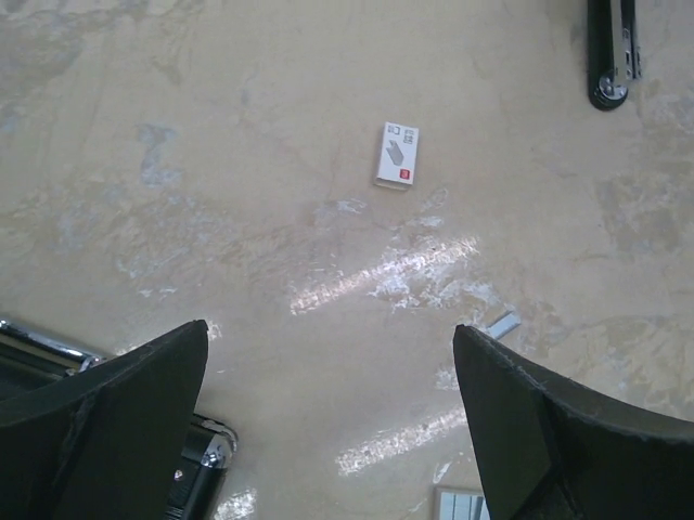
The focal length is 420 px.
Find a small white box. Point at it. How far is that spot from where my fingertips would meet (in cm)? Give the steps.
Where the fingertips would meet: pixel (330, 333), depth ≈ 14.8 cm
Small white box: pixel (398, 146), depth ≈ 35.8 cm
Ahead = object depth - fingertip depth = 35.8 - 14.8 = 21.0 cm
Right of the fingertips ≈ 4.6 cm
Down from the fingertips ≈ -12.3 cm
Straight-line distance = √(ahead² + right² + down²) = √(21.0² + 4.6² + (-12.3)²) = 24.8 cm
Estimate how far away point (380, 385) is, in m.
0.331
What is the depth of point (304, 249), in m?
0.346
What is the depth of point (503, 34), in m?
0.416
